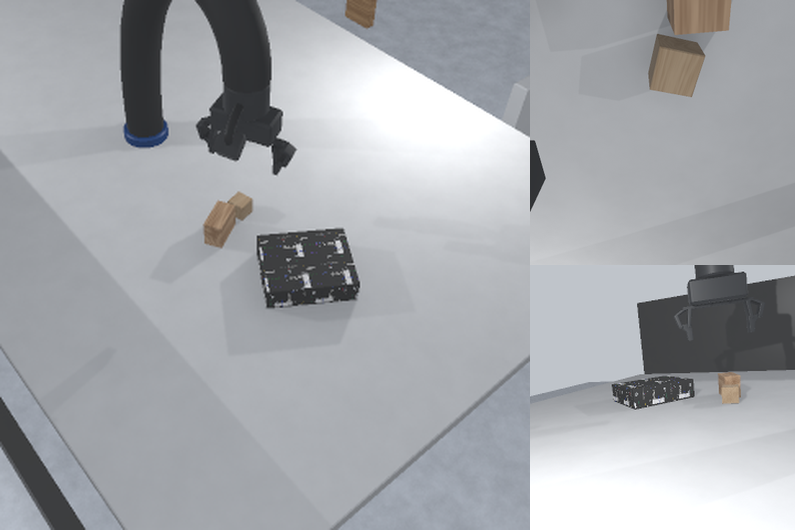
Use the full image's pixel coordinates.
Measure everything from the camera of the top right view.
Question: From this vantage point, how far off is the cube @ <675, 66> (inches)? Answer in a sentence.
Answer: The cube @ <675, 66> is at a depth of 8 in.

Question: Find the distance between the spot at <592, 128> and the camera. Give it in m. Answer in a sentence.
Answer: Along the camera's viewing axis, the spot at <592, 128> is 0.25 m out.

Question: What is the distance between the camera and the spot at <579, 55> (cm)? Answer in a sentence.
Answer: Looking through the camera, the spot at <579, 55> is about 21 cm away.

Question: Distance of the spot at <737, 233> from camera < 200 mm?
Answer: No

